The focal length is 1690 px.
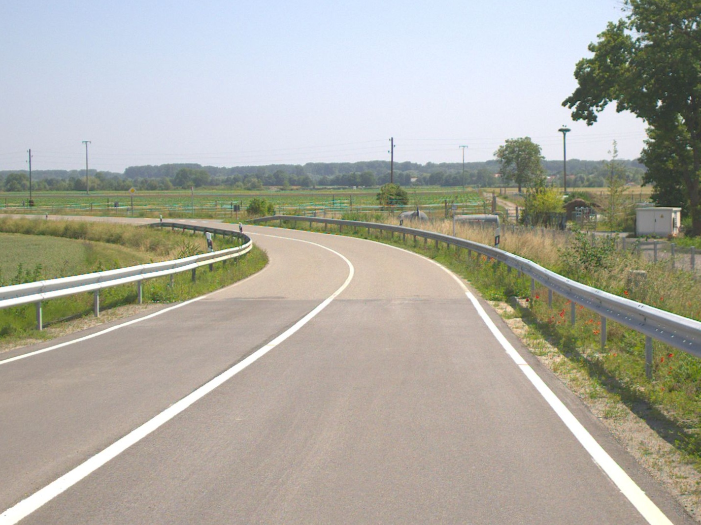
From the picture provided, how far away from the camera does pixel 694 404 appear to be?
14.9 metres

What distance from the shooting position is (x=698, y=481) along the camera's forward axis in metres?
10.6

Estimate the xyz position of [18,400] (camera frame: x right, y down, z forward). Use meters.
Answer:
(-2.99, 1.23, 15.26)

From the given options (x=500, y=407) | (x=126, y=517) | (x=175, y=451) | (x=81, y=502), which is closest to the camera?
(x=126, y=517)

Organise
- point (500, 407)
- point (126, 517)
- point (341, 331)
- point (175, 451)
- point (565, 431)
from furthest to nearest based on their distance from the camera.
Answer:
point (341, 331), point (500, 407), point (565, 431), point (175, 451), point (126, 517)

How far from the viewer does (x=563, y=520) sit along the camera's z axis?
9067mm

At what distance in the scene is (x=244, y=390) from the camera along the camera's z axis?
15.7 meters

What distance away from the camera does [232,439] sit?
40.4 feet

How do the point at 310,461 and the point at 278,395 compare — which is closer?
the point at 310,461

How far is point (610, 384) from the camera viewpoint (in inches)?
670

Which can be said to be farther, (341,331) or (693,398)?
(341,331)

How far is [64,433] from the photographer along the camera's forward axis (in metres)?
12.4

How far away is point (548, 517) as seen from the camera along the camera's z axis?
9130 millimetres

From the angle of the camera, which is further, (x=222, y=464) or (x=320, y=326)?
(x=320, y=326)

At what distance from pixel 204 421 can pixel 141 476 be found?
9.63 feet

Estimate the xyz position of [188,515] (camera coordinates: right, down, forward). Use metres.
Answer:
(-0.86, 1.33, 8.94)

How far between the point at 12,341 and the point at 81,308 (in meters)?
6.15

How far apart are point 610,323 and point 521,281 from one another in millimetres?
11880

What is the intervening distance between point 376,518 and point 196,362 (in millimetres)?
10223

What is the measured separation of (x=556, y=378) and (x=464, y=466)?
6737 mm

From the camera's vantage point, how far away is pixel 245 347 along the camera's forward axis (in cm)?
2128

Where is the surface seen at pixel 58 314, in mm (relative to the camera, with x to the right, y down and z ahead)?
(-4927, 879, 28594)

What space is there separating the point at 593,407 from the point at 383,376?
10.9ft
